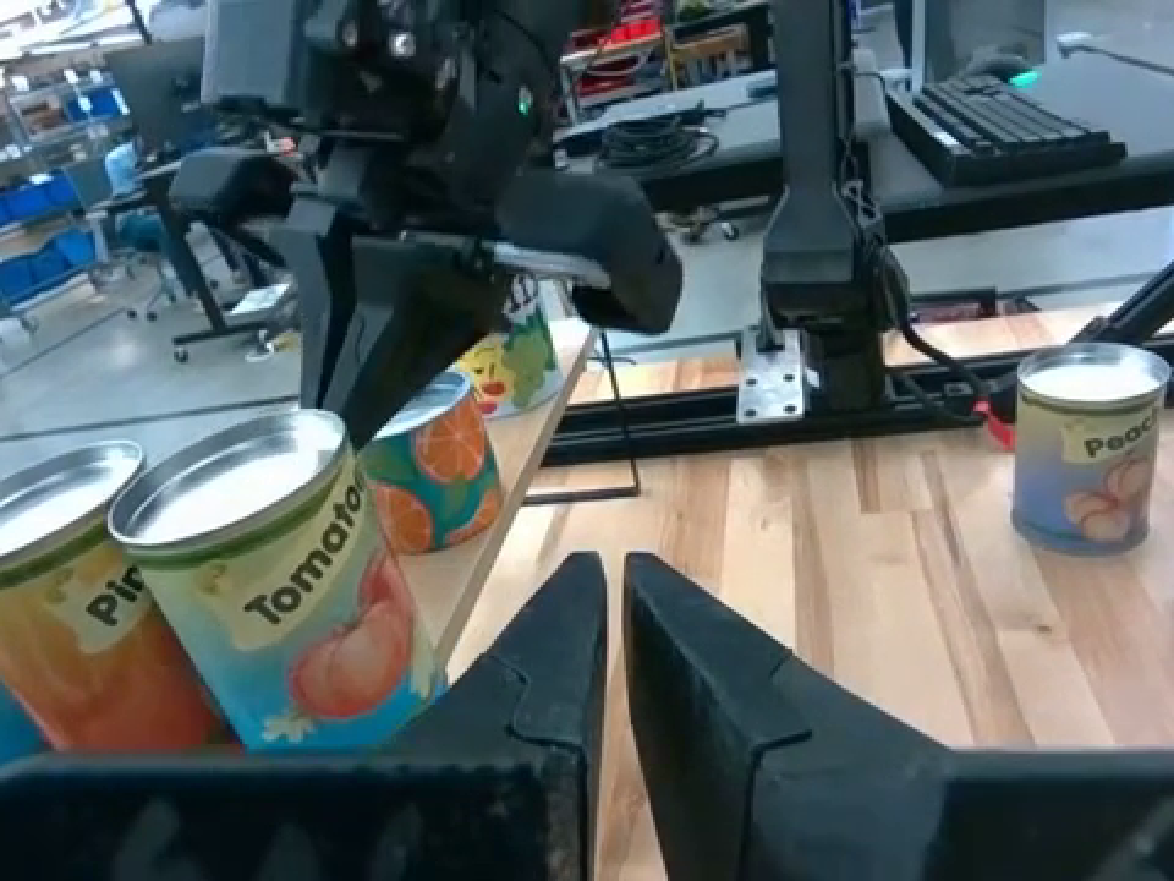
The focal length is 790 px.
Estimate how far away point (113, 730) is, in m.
0.24
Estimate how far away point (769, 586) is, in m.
0.48
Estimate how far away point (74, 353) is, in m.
4.74
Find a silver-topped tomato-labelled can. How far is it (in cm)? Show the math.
Pixel: (280, 600)
Edge pixels: (179, 633), (390, 549)
Span in pixels = √((390 - 179)² + (633 - 549)²) = 227 px
Physical span ≈ 5.9 cm
Distance = focal length × physical span / span in pixels = 790 × 5.9 / 227 = 20.5 cm
